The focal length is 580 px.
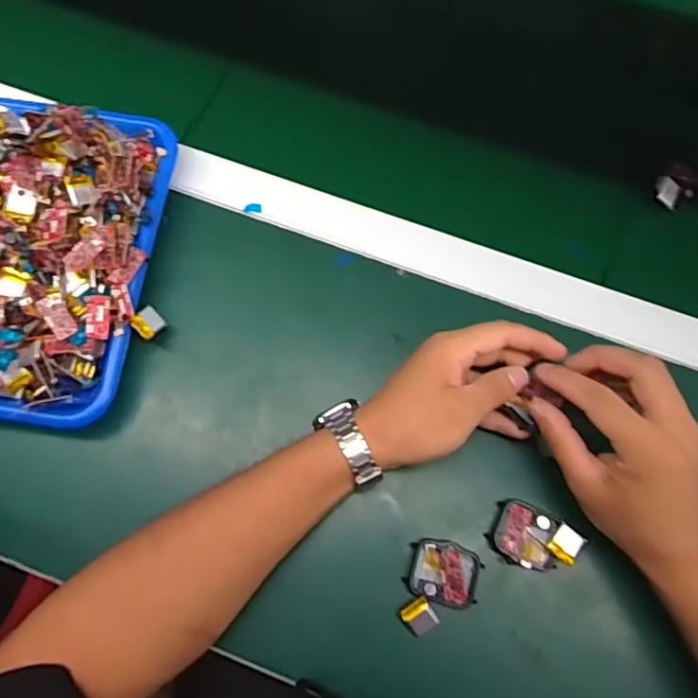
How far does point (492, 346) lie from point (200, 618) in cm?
23.9

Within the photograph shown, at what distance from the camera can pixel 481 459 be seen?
15.94 inches

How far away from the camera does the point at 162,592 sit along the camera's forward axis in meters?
0.32

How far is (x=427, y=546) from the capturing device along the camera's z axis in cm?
38.5

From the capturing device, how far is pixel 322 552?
39.7cm

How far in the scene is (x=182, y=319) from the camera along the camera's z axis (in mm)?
437

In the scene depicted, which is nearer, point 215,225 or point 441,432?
point 441,432

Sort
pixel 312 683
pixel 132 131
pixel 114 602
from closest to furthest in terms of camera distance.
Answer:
pixel 114 602 < pixel 312 683 < pixel 132 131

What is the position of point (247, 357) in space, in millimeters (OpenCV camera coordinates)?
(-76, 7, 429)

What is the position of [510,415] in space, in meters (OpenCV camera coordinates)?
(0.110, 0.045, 0.393)

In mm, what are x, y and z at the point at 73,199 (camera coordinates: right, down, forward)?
(-202, -110, 424)

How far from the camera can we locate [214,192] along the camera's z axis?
18.28 inches

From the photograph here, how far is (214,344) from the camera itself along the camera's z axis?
43.3 centimetres

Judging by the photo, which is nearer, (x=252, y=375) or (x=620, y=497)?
(x=620, y=497)

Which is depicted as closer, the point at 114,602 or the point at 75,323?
the point at 114,602

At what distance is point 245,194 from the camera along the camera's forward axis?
18.39 inches

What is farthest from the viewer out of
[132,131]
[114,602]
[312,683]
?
[132,131]

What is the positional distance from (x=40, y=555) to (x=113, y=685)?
125mm

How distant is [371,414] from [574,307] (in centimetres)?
19.5

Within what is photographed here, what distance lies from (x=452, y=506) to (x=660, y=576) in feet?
0.42

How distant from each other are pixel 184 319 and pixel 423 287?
7.20 inches

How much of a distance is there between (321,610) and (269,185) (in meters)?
0.32

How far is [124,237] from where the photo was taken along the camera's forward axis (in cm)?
40.6
